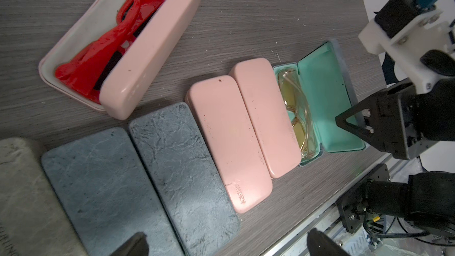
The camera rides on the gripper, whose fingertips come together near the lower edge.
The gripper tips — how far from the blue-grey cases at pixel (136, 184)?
Around 10.7 centimetres, I'd say.
